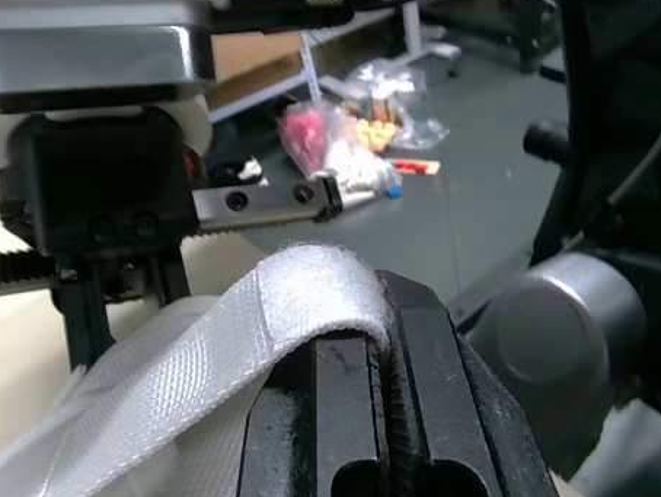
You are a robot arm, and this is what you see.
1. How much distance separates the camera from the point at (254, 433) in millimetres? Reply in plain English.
Maybe 63 millimetres.
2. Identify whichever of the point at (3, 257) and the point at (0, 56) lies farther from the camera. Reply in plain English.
The point at (3, 257) is further away.
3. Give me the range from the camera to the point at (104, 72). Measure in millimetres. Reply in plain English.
It's about 96 millimetres away.
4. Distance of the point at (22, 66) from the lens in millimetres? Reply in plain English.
Maybe 92 millimetres.
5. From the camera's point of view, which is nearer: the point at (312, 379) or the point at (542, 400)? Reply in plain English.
The point at (312, 379) is nearer.
